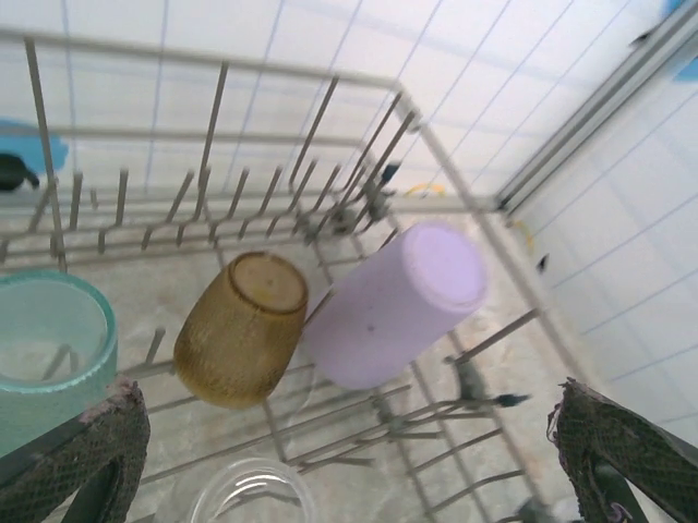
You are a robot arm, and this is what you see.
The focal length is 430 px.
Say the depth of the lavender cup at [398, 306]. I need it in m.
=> Looks like 0.245m.
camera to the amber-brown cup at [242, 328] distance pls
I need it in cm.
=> Estimated at 23.3cm.
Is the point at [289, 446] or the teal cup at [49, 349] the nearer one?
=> The teal cup at [49, 349] is nearer.
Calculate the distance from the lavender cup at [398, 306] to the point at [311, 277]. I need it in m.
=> Best guess: 0.182m.
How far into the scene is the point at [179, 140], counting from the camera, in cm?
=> 38.4cm.
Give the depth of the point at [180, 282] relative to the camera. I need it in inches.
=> That's 14.2in.
